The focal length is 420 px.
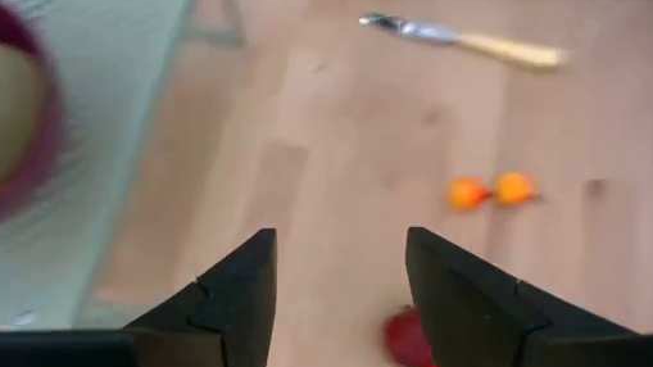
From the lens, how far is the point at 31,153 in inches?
7.57

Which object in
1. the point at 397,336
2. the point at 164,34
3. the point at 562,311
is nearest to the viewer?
the point at 562,311

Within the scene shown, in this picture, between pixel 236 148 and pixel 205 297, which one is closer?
pixel 205 297

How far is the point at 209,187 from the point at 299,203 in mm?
93

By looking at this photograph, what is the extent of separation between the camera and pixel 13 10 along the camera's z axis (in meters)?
0.210

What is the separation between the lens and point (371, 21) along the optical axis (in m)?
0.471

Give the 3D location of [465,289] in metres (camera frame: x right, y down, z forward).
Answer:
(0.025, 0.019, 0.076)

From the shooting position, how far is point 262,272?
83 millimetres

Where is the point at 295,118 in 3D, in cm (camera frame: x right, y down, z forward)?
(-3.3, -6.9, 43.9)

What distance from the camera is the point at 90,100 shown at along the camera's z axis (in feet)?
0.903

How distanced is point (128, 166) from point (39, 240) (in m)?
0.071

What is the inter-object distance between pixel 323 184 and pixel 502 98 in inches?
8.41

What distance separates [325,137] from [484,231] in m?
0.182

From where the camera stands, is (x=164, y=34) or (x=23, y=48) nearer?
(x=23, y=48)

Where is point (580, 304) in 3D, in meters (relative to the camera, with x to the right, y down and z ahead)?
(0.235, 0.112, 0.401)

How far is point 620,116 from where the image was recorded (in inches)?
17.78

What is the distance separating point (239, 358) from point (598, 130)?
0.488 metres

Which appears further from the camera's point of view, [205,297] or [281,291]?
[281,291]

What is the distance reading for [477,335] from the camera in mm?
73

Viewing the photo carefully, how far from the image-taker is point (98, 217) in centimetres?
25.5

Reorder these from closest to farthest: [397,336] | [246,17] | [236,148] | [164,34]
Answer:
[164,34] → [397,336] → [236,148] → [246,17]

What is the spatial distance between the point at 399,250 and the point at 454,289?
333 mm

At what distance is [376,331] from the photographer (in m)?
0.388
